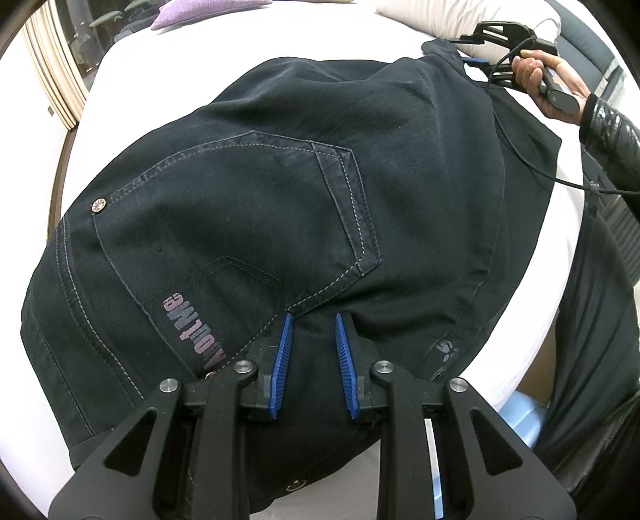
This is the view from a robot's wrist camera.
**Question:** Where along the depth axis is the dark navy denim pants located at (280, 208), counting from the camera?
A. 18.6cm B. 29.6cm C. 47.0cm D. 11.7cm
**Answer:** D

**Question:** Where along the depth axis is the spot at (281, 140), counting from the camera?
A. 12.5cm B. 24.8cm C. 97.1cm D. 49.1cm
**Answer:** A

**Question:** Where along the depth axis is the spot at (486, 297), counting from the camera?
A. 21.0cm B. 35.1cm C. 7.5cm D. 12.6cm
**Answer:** D

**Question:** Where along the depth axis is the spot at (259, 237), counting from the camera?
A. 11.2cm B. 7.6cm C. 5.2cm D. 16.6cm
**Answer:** A

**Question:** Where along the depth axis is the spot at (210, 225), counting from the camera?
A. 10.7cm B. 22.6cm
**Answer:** A

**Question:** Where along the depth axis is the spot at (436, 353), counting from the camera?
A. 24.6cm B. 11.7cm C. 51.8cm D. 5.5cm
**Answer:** B

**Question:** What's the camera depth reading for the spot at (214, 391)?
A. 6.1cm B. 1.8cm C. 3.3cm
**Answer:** A

